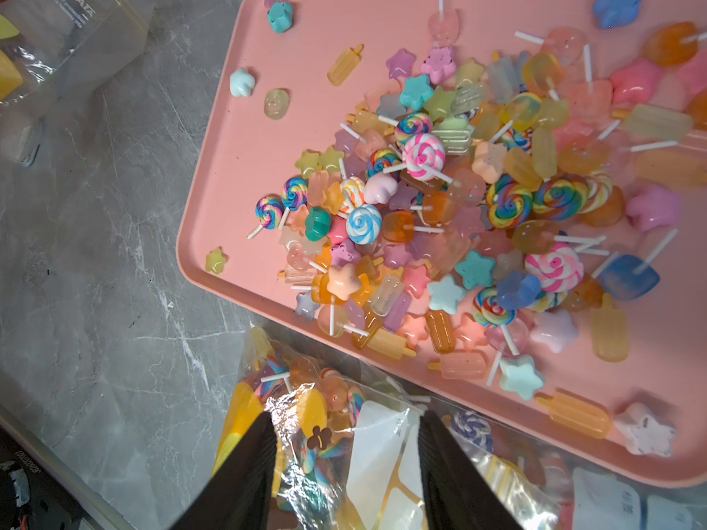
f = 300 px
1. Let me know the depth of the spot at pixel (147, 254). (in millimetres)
Around 300 millimetres.
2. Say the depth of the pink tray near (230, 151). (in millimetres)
Around 271 millimetres.
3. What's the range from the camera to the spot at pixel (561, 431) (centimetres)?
Around 17.4 centimetres.
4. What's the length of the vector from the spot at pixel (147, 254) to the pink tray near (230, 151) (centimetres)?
Around 13.5 centimetres.
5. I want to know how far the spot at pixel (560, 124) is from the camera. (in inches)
Around 7.2 inches.
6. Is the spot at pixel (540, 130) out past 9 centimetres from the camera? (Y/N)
Y.
